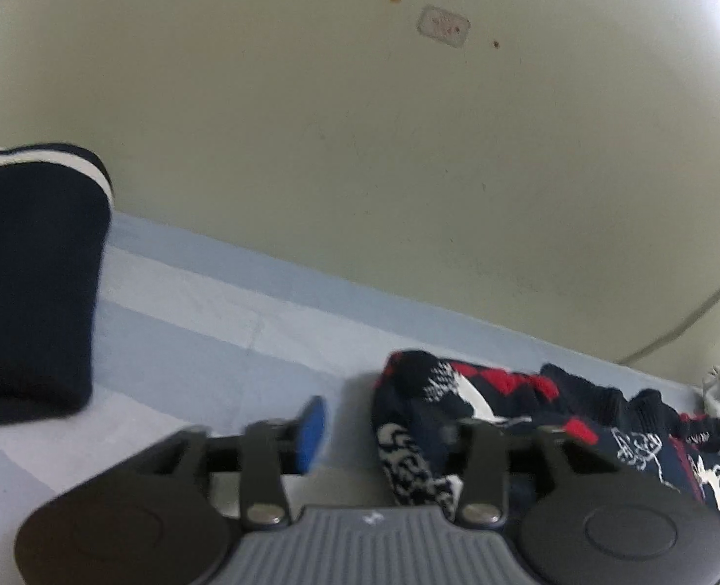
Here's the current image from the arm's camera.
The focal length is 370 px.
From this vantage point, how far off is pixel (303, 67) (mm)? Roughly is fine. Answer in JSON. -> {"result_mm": 232}
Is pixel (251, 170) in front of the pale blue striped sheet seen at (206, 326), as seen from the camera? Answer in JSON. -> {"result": false}
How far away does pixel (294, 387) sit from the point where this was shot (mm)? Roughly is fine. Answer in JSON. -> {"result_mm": 190}
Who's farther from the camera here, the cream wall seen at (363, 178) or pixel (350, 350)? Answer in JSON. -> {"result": "cream wall seen at (363, 178)"}
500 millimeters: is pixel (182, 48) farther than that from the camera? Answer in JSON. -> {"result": false}
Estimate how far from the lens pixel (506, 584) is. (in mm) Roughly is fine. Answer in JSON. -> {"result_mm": 37}
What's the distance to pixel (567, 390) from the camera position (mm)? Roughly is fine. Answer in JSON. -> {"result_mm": 225}
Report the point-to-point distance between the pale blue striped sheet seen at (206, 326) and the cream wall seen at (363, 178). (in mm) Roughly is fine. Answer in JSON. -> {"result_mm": 158}
